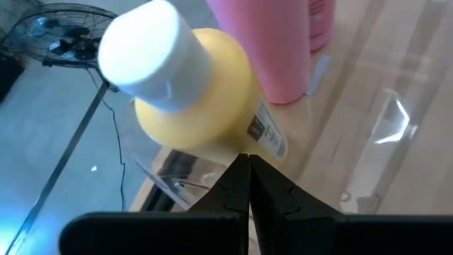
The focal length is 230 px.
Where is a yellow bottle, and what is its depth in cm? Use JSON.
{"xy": [181, 67], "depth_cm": 6.2}
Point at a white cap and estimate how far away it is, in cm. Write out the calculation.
Position in the image: (154, 60)
Edges: (118, 86), (193, 33)
Span in the image = sqrt((193 - 118)**2 + (86 - 33)**2) = 92 px
Actual span ~ 2.5 cm
Depth = focal length * actual span / span in the image = 230 * 2.5 / 92 = 6.2 cm
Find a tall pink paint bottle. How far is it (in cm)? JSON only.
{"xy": [266, 23], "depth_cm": 11.1}
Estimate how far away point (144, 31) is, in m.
0.060
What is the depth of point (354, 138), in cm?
18.5
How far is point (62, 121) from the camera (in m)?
1.578
